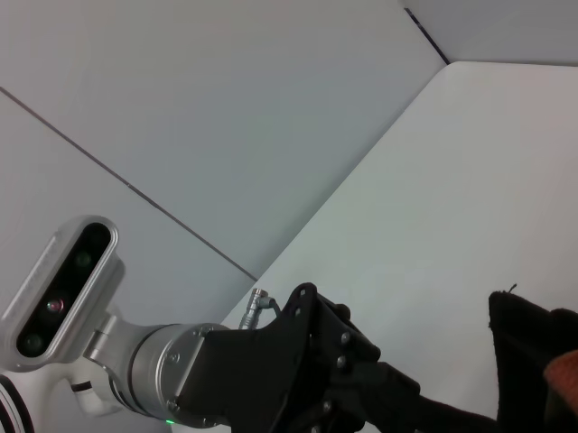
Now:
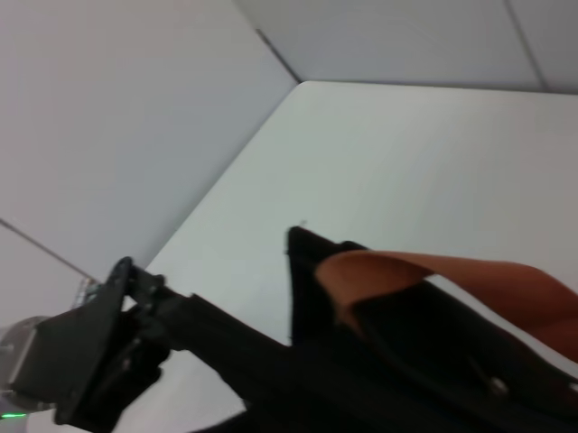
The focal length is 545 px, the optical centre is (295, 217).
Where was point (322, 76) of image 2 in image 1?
[477, 55]
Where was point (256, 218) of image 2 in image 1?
[398, 211]
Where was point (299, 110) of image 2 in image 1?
[448, 94]
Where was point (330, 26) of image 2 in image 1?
[493, 0]
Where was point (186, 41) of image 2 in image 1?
[330, 23]
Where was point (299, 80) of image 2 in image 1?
[448, 61]
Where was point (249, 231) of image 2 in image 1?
[390, 224]
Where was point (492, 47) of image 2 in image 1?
out of view
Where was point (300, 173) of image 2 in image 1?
[449, 163]
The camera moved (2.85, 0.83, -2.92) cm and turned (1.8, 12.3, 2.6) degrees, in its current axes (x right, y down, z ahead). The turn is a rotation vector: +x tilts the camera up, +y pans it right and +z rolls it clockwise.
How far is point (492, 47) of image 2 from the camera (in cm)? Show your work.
Same point in image 1: out of view, so can't triangulate
Depth by eye ≈ 49.7 cm
